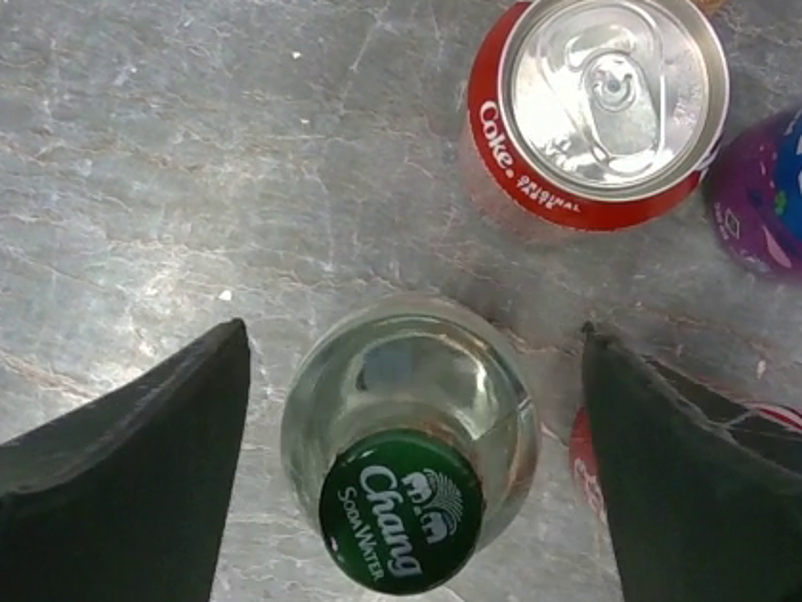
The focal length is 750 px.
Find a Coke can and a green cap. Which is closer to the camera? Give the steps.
Coke can: pixel (600, 75), depth ≈ 17.2 cm
Green cap: pixel (400, 505), depth ≈ 11.6 cm
Depths: 11.6 < 17.2
Closer to the camera: green cap
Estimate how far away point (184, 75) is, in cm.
28.8
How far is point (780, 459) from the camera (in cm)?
8.3
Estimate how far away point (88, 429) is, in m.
0.092
